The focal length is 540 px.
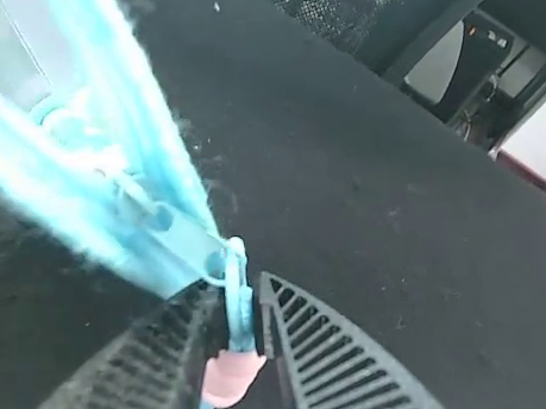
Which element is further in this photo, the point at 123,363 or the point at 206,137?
the point at 206,137

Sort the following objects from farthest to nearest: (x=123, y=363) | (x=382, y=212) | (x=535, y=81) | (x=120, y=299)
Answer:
1. (x=535, y=81)
2. (x=382, y=212)
3. (x=120, y=299)
4. (x=123, y=363)

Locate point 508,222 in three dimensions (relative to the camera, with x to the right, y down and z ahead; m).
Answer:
(0.167, 0.013, 0.383)

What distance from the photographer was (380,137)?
0.392m

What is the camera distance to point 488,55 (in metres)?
1.205

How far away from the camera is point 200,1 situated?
419 millimetres

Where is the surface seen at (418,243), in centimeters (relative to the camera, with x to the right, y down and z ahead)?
(9.2, 2.5, 34.3)

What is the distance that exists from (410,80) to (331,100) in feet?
0.905

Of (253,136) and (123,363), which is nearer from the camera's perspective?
(123,363)

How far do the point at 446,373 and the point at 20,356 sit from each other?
0.211m

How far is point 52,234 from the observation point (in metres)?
0.266

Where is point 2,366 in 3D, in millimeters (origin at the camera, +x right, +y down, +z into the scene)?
(-111, 67, 225)

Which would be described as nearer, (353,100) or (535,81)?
(353,100)

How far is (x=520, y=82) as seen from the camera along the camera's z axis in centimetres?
132.7

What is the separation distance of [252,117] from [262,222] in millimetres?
86

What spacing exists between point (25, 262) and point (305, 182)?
16.7 cm

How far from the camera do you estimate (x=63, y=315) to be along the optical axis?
24.5 centimetres

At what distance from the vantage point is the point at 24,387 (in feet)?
0.733

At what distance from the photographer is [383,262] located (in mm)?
324

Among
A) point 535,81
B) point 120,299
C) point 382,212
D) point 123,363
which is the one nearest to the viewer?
point 123,363

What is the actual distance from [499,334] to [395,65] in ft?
0.995

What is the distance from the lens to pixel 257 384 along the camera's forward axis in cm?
25.5

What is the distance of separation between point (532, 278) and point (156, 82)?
0.279m
